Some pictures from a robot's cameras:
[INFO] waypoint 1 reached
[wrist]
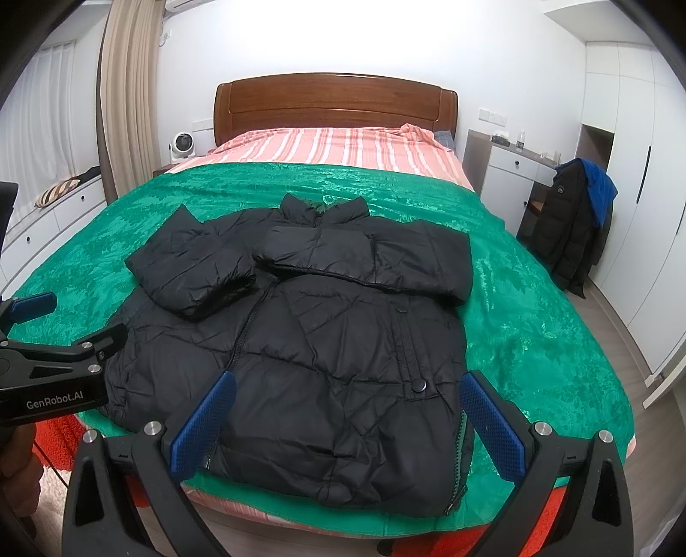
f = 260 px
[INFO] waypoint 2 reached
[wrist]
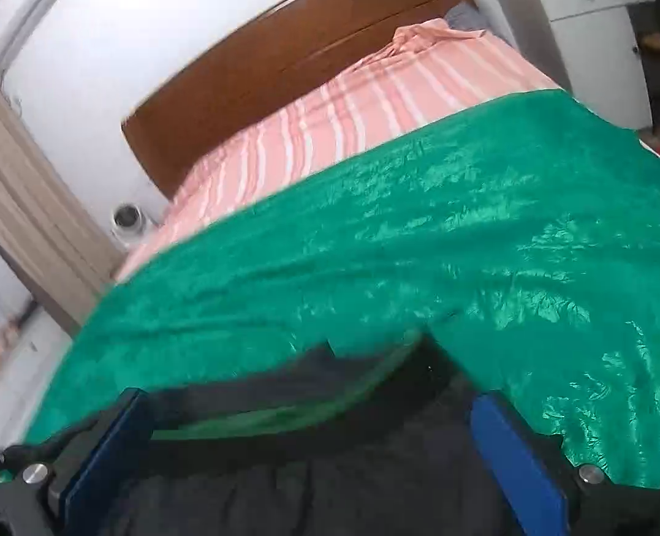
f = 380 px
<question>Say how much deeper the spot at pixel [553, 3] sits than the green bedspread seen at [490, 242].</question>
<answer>544 millimeters</answer>
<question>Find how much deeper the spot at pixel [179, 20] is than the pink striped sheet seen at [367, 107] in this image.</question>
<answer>270 millimeters</answer>
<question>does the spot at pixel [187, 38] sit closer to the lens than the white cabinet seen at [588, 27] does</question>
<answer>No</answer>
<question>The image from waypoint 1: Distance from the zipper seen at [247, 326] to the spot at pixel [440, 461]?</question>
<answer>243 millimeters</answer>
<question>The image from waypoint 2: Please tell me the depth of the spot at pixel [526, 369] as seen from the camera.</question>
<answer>303 millimeters</answer>
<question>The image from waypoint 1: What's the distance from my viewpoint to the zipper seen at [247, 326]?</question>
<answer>287 millimeters</answer>
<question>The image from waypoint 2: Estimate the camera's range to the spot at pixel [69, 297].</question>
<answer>1964 millimeters</answer>
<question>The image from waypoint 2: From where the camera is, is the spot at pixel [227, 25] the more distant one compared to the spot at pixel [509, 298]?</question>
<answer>Yes</answer>
